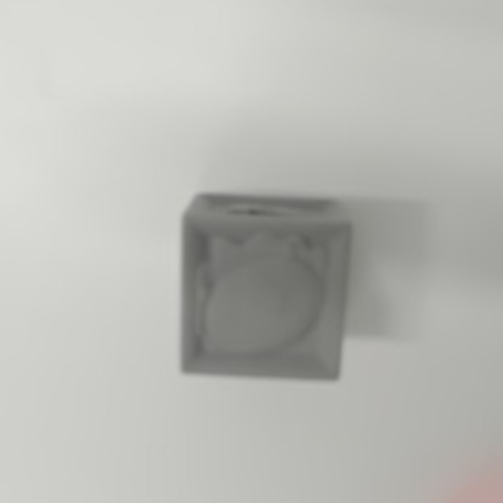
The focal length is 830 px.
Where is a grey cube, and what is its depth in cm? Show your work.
Position in the image: (264, 259)
Edge pixels: (184, 282), (345, 290)
Apparent size = sqrt((345 - 184)^2 + (290 - 282)^2) = 161 px
True size: about 5.2 cm
Distance = focal length * true size / apparent size = 830 * 5.2 / 161 = 26.8 cm
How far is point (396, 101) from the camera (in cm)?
30.2
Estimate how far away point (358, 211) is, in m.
0.313
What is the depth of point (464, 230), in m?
0.315
